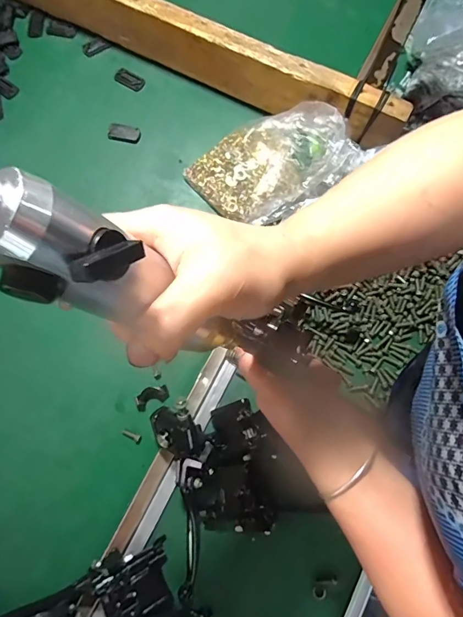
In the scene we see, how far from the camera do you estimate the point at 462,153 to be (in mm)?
233

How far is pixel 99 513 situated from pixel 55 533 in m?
0.06

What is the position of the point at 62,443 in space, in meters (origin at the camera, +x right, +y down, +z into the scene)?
(-0.223, 0.179, 0.524)

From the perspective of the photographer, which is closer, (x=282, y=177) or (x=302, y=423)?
(x=302, y=423)

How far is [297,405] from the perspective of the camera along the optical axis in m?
0.33

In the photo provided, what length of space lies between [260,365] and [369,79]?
0.42 meters

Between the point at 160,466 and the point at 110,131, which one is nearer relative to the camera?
the point at 160,466

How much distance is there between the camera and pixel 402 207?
0.23 metres

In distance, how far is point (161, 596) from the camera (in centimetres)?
46.6

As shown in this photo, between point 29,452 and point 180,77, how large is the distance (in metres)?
0.60

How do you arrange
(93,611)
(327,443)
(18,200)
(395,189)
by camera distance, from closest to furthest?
(18,200) < (395,189) < (327,443) < (93,611)

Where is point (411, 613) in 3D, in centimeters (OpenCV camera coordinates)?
(12.1, 20.6, 26.7)

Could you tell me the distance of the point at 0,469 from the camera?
517 millimetres

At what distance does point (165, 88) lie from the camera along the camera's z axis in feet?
2.06

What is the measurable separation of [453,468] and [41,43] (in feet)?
2.63

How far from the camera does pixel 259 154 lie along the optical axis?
56.6cm

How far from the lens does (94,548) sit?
475 mm

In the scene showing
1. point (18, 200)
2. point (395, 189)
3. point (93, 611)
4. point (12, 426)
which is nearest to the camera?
point (18, 200)

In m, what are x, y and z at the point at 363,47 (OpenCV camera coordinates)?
(0.228, -0.450, 0.682)

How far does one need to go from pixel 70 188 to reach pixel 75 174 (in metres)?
0.03

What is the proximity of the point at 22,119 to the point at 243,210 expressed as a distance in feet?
1.26

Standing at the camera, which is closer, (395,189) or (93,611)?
(395,189)

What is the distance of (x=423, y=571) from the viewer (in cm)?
27.2
